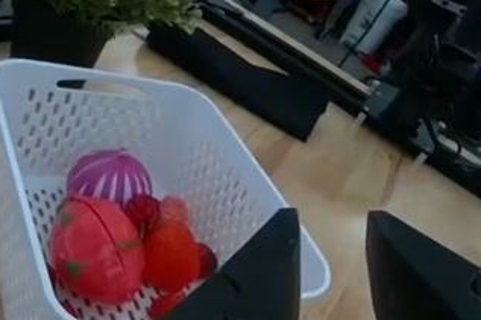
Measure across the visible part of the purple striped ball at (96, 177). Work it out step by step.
True size ≈ 5.1 cm
Opposite edges: (66, 180), (150, 174)
Apparent size = √((150 - 66)² + (180 - 174)²) = 84 px
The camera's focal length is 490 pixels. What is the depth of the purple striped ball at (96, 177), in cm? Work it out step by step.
Depth = focal length × true size / apparent size = 490 × 5.1 / 84 = 29.8 cm
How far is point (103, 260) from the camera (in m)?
0.257
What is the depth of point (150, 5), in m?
0.372
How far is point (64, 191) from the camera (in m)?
0.336
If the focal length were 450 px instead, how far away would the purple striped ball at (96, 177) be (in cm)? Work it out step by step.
Depth = focal length × true size / apparent size = 450 × 5.1 / 84 = 27.3 cm
